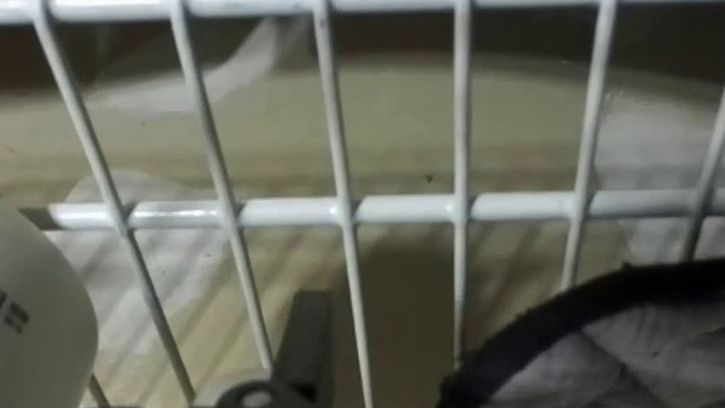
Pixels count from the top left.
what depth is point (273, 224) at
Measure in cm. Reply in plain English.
17.6 cm.

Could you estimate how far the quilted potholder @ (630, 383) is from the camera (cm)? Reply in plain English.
I'd say 17.0 cm.

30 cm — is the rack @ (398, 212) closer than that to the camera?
Yes

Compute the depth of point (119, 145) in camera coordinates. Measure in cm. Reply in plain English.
Estimated at 62.9 cm.

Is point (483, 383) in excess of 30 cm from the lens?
No

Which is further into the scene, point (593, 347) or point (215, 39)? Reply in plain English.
Probably point (215, 39).

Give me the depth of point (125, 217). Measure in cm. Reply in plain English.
About 17.8 cm from the camera.

